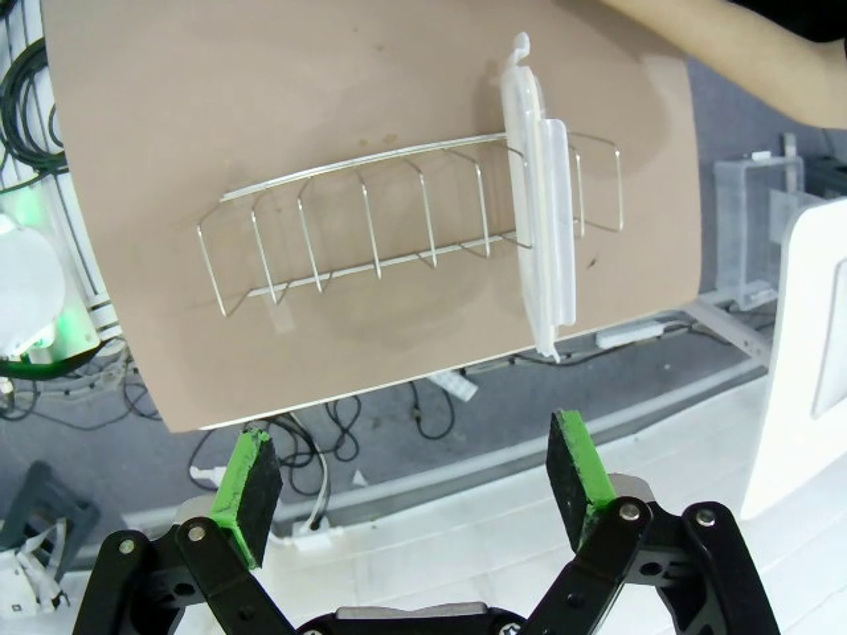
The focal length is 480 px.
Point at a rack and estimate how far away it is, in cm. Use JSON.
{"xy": [481, 245], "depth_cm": 43.1}
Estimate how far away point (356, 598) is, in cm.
147.4
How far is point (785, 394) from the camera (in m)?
0.64
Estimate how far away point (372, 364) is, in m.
0.46
